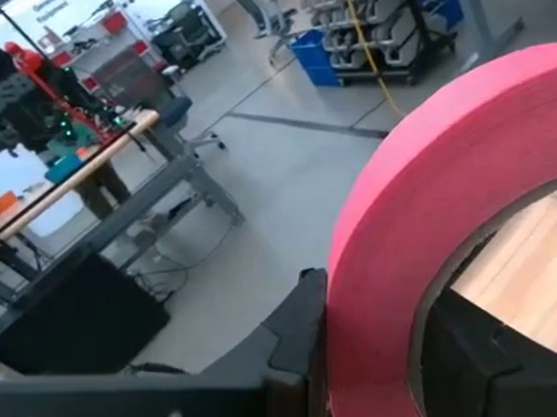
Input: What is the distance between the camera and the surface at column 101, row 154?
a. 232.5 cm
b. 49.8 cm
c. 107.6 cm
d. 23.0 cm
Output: a
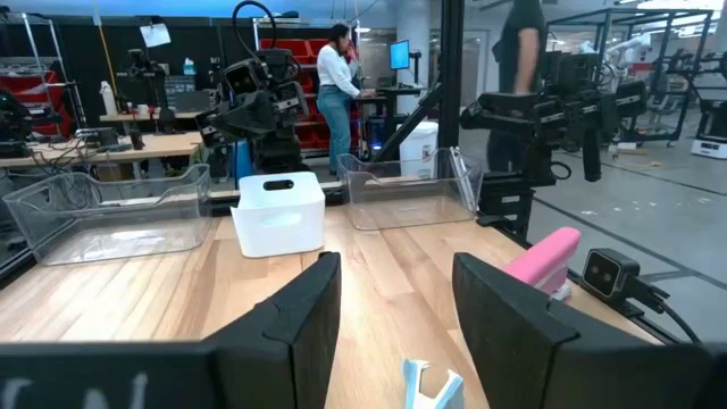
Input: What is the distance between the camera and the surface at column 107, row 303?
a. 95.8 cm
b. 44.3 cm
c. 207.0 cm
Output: b
